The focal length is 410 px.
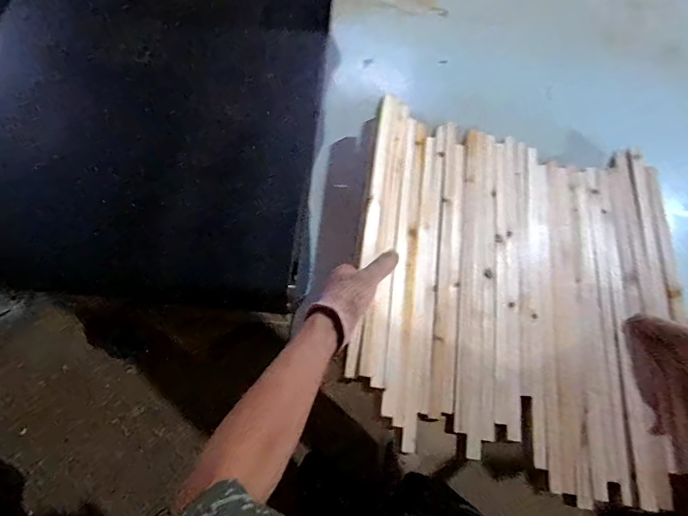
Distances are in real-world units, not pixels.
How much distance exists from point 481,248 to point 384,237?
152 millimetres

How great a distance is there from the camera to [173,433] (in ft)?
4.764

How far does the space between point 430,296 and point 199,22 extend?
78.3 cm

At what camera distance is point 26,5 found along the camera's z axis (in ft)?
2.898

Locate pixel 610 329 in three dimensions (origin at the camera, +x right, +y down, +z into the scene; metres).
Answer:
(0.366, 0.099, 0.573)

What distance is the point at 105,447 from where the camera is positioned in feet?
4.460

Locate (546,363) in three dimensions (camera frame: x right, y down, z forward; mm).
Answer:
(272, 142, 556)

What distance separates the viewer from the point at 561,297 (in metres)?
0.594

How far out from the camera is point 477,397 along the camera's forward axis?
0.533m

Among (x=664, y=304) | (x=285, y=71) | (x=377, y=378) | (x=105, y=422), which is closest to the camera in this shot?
(x=377, y=378)

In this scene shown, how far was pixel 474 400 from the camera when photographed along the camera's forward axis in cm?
53.2

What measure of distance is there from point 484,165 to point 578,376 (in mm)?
347

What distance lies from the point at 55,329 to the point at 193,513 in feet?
4.326

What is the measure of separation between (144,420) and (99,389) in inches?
7.34

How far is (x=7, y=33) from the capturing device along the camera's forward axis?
2.817 ft

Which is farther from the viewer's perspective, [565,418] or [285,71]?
[285,71]

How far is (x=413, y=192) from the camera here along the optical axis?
651 mm

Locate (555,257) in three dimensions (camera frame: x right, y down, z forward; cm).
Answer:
(31.6, -0.1, 62.6)

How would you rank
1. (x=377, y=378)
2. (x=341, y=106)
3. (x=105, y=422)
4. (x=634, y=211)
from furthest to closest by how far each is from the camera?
1. (x=105, y=422)
2. (x=341, y=106)
3. (x=634, y=211)
4. (x=377, y=378)

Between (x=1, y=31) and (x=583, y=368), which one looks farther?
(x=1, y=31)

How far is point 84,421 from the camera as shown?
135.2 cm

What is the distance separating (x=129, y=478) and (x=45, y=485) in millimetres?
235
